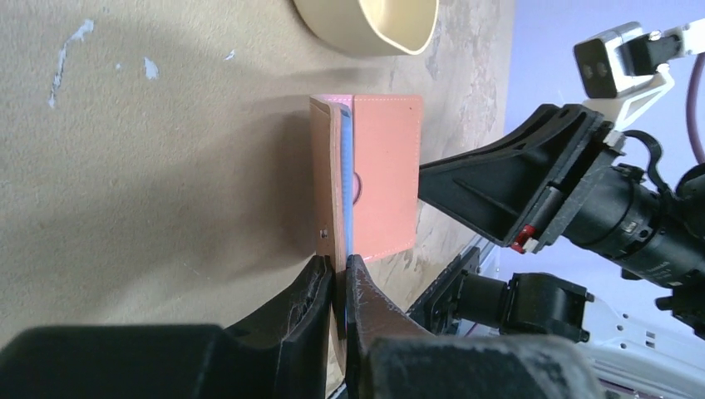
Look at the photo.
How far from the camera would you say point [614, 289] is?

Roughly 632 millimetres

Which one is less deep in the scene, point [672, 358] or point [579, 242]?

Point [579, 242]

What's the depth to point [164, 369]?

Roughly 30 millimetres

